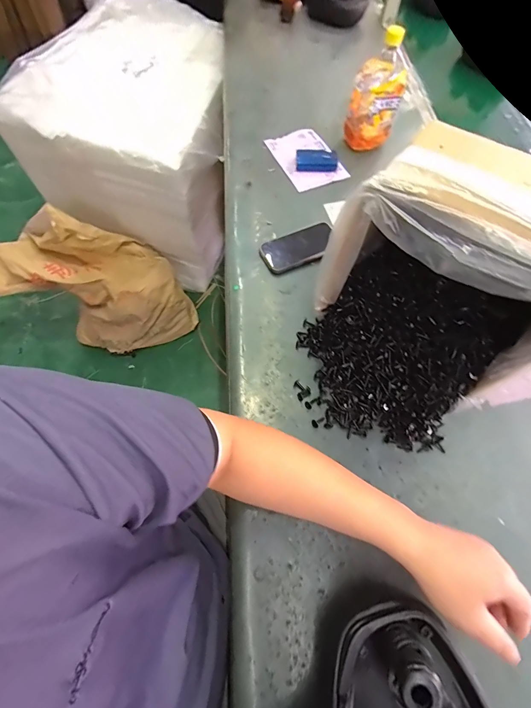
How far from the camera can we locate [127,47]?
100.9cm

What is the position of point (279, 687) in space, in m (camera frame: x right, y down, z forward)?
(0.016, 0.367, 0.357)

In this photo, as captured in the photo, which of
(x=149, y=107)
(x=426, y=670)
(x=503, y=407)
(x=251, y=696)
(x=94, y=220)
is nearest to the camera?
(x=426, y=670)

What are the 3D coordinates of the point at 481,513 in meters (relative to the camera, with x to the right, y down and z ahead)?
(0.296, 0.218, 0.446)

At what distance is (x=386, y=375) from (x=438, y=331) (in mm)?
95

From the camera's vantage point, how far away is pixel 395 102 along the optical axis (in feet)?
2.23

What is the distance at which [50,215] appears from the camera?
102.5 centimetres

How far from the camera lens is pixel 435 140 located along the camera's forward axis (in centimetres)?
34.2

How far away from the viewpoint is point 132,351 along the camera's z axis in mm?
1346

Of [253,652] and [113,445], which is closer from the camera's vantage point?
[113,445]

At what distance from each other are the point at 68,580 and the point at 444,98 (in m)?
1.55

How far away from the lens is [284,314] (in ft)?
1.88

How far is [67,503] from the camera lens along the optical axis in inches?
5.79

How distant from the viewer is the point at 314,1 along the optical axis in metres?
1.02

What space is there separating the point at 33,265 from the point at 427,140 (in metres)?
1.27

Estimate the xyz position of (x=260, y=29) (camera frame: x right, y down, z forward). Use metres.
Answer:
(-0.016, -1.029, 1.031)

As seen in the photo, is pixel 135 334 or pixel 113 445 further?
pixel 135 334

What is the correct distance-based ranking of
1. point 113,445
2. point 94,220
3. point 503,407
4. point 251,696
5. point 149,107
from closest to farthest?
1. point 113,445
2. point 251,696
3. point 503,407
4. point 149,107
5. point 94,220

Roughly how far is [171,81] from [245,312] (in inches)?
36.28

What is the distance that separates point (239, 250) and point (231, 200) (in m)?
0.15

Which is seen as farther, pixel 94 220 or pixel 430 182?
pixel 94 220

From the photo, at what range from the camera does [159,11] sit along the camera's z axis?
3.741 ft

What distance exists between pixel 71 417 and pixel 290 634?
1.274 ft
